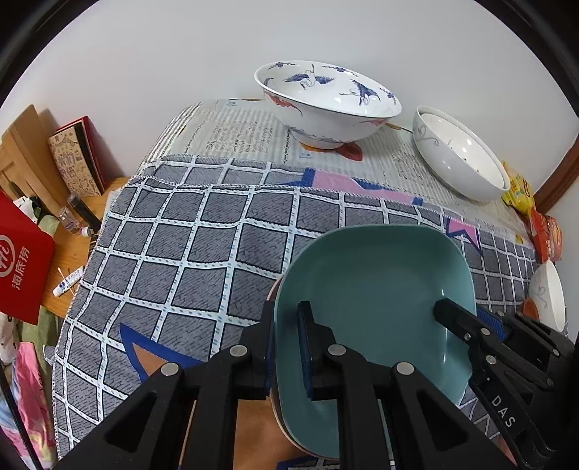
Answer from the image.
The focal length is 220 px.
Input: What's the distance from my viewpoint to the teal square plate near (373,304)? Roughly is fine.
Output: about 14 cm
Input: What's the distance from my viewpoint to point (318,136)? Roughly is fine.
Output: about 22 cm
Input: What's the distance from my viewpoint to the checked cloth near (188,253)? Roughly is fine.
Output: about 17 cm
Input: What's the distance from my viewpoint to the blue crane-pattern bowl near (326,101)? Roughly is fine.
Output: about 28 cm
Input: What's the distance from my viewpoint to point (275,194)? Roughly is fine.
Output: about 20 cm
Input: What's the distance from my viewpoint to point (400,89)? Roughly is fine.
Output: about 27 cm
